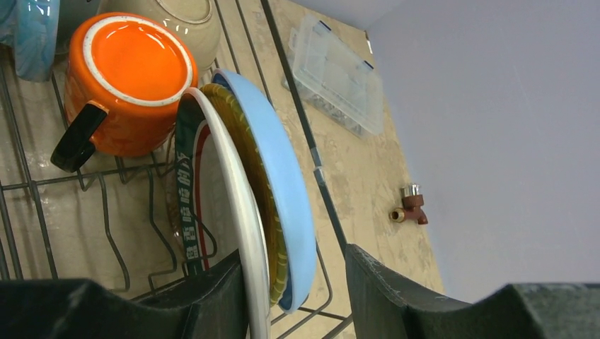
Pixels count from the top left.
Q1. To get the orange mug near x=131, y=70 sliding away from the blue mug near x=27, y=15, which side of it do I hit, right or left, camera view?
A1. Left.

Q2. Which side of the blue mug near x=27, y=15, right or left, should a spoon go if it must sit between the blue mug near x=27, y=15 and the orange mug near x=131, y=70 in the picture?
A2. Right.

